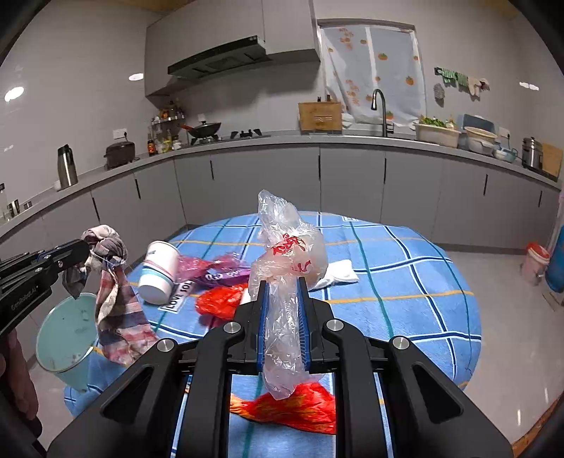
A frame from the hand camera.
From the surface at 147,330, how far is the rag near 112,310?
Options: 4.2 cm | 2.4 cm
4.2 cm
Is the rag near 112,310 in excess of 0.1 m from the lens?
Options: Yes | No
Yes
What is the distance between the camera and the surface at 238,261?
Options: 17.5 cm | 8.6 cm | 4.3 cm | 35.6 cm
35.6 cm
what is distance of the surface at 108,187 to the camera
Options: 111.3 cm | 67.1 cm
111.3 cm
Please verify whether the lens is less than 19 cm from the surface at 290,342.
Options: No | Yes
Yes
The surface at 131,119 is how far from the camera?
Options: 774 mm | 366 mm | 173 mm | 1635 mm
1635 mm
